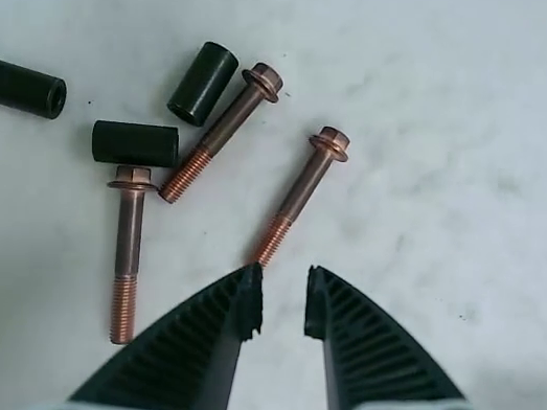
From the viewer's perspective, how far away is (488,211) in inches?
8.96

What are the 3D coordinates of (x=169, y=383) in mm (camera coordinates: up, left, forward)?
(-33, 19, 88)

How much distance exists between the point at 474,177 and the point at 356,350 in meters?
0.161

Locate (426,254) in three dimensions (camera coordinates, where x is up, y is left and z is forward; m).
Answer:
(-0.024, -0.072, 0.222)

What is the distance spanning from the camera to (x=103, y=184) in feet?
0.675

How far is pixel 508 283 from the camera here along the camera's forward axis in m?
0.226

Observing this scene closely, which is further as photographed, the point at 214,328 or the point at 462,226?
the point at 462,226

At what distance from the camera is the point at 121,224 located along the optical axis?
196 mm

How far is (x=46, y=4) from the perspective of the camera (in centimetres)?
20.9

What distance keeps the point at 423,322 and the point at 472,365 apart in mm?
32

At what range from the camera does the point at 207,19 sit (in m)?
0.217

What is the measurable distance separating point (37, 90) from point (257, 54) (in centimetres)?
9.4

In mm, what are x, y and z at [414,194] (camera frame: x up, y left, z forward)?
(5, -67, 223)

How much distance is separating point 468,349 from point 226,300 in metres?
0.153

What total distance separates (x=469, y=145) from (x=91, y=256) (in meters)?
0.182

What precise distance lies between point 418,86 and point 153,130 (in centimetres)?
12.7

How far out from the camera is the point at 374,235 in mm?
219

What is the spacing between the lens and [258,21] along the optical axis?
220 millimetres

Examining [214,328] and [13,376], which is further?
[13,376]

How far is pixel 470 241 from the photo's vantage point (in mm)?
225
